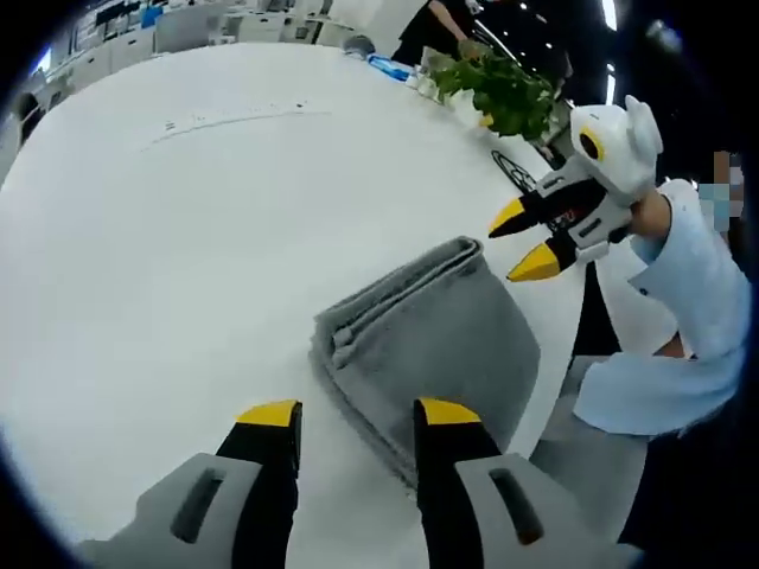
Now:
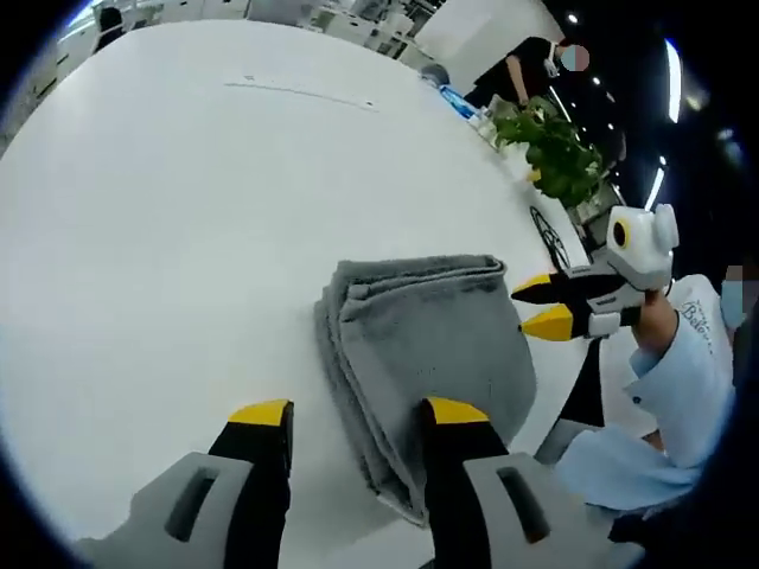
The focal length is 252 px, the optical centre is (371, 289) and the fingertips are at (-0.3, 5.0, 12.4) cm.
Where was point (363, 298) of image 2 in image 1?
[349, 342]
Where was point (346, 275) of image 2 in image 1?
[328, 326]
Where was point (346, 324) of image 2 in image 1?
[341, 370]
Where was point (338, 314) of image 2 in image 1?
[331, 362]
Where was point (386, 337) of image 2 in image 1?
[379, 368]
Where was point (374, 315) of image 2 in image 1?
[363, 353]
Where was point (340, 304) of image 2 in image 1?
[331, 353]
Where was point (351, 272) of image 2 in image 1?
[331, 322]
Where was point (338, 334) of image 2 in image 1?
[342, 377]
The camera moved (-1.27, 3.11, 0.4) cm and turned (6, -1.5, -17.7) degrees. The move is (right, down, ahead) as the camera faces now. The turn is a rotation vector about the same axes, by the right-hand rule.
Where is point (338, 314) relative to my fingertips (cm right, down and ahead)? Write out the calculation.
Same point in image 1: (331, 362)
Lens distortion: small
With the camera's turn undone = (331, 362) rotated by (-6, 1.5, 17.7) degrees = (311, 375)
Parallax in y = 375 - 314 = 61 px
Pixels from centre = 375 - 289 = 86 px
Depth = (focal length × move down - pixels from centre × move ahead) / parallax = (252 × 3.11 - 86 × 0.4) / 61 = (783.72 - 34.4) / 61 = 749.32 / 61 = 12.3 cm
Right of the camera = (x - centre x) × depth / focal length = (338 - 371) × 12.3 / 252 = -1.6 cm
Down from the camera = (y - centre y) × depth / focal length = (314 - 289) × 12.3 / 252 = 1.2 cm
Offset = (right, down, depth) - fingertips = (-1.6, 1.2, 12.3) - (-0.3, 5.0, 12.4) = (-1.3, -3.8, -0.1) cm
Would the fingertips close on that exact spot? no
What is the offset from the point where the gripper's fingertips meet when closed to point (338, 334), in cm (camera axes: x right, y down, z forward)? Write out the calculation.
Same point in image 1: (342, 377)
Lens distortion: small
With the camera's turn undone = (342, 377) rotated by (-6, 1.5, 17.7) degrees = (317, 394)
Parallax in y = 394 - 334 = 60 px
Pixels from centre = 394 - 289 = 105 px
Depth = (focal length × move down - pixels from centre × move ahead) / parallax = (252 × 3.11 - 105 × 0.4) / 60 = (783.72 - 42) / 60 = 741.72 / 60 = 12.4 cm
Right of the camera = (x - centre x) × depth / focal length = (338 - 371) × 12.4 / 252 = -1.6 cm
Down from the camera = (y - centre y) × depth / focal length = (334 - 289) × 12.4 / 252 = 2.2 cm
Offset = (right, down, depth) - fingertips = (-1.6, 2.2, 12.4) - (-0.3, 5.0, 12.4) = (-1.3, -2.8, 0.0) cm
Would the fingertips close on that exact spot? no
